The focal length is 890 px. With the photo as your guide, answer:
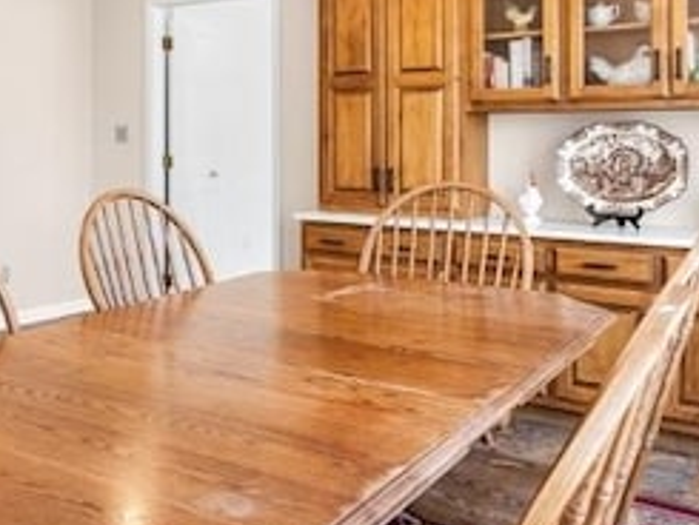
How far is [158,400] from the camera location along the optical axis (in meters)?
1.48

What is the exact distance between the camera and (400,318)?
218 centimetres

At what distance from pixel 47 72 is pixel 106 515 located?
470 cm

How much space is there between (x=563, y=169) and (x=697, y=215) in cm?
54

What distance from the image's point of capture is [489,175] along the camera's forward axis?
4.31 meters

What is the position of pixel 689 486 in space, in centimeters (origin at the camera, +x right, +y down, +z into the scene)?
(109, 71, 339)

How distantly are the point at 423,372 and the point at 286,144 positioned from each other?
3288 mm

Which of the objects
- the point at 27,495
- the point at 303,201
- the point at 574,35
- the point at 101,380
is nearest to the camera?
the point at 27,495

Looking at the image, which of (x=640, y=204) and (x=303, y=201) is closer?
(x=640, y=204)

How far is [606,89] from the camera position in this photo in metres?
3.79

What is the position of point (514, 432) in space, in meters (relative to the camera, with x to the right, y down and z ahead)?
(0.60, 0.63, 3.77)

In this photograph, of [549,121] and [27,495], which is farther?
[549,121]

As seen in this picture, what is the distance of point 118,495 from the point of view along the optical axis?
1.11m

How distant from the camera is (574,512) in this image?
946 mm

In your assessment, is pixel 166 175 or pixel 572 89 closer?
pixel 572 89

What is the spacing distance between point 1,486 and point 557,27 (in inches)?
129

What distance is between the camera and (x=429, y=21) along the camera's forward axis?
4.05 meters

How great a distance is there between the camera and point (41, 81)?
5186 millimetres

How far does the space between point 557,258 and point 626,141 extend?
678 millimetres

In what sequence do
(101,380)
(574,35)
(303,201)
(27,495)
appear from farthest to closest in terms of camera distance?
(303,201) → (574,35) → (101,380) → (27,495)

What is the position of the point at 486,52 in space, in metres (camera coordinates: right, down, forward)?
(0.59, -0.94, 4.04)

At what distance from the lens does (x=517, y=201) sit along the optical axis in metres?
4.31

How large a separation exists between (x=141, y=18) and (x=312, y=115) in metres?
1.44
